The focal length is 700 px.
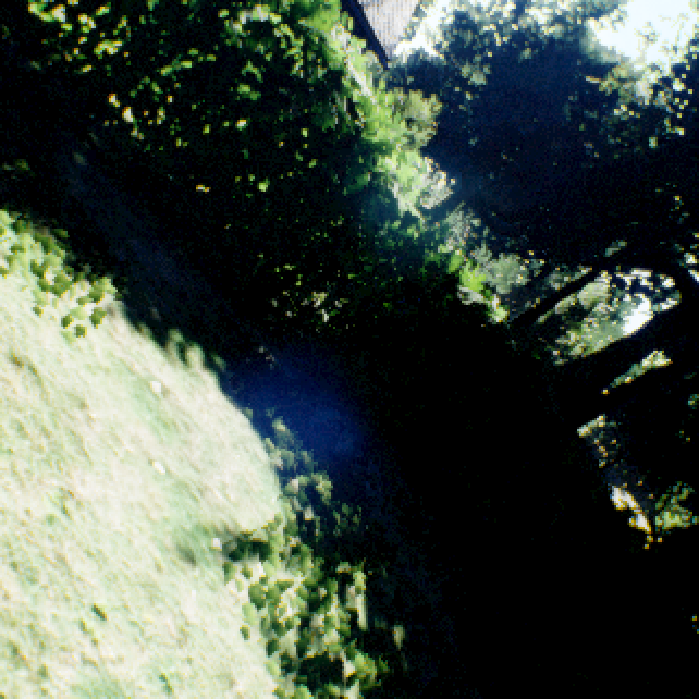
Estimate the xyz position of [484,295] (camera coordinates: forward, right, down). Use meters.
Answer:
(9.07, 1.77, -0.74)

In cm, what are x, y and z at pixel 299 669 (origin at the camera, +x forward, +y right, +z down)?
(425, -29, 187)

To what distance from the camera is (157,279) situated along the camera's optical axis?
18.4 ft

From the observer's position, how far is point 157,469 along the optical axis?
158 inches

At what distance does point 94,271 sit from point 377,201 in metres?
3.18

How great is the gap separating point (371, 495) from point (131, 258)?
3.90m

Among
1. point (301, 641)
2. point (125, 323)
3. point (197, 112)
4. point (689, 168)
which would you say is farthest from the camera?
point (689, 168)

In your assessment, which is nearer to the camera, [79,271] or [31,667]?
[31,667]

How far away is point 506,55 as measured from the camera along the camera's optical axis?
60.2m

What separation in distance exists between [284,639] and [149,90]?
14.1 ft

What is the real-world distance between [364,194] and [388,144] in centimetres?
60

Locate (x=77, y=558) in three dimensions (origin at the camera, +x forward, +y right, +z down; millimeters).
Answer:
(3035, -1150, 872)

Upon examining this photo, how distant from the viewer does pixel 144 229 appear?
5965mm

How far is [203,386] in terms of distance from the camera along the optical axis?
5259 millimetres

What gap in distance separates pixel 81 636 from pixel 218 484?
5.96 ft

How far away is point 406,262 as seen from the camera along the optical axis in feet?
24.8

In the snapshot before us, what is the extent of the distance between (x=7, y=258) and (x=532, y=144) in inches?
2443

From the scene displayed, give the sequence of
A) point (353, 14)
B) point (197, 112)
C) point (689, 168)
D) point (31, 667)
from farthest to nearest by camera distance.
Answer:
point (689, 168)
point (353, 14)
point (197, 112)
point (31, 667)

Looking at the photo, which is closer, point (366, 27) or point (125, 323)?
point (125, 323)

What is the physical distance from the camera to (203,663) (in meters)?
3.44

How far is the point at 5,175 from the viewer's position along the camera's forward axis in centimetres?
409

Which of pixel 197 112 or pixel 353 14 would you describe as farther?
pixel 353 14

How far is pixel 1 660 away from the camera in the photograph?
8.00 feet
